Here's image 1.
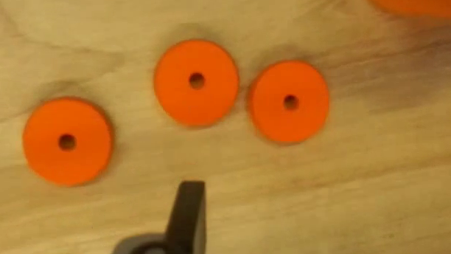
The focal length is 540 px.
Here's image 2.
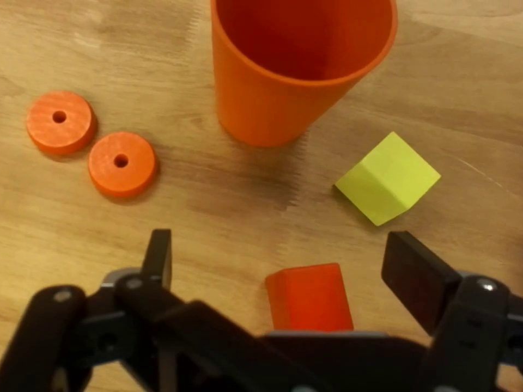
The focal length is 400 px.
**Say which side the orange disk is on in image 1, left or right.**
left

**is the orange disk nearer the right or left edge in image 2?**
left

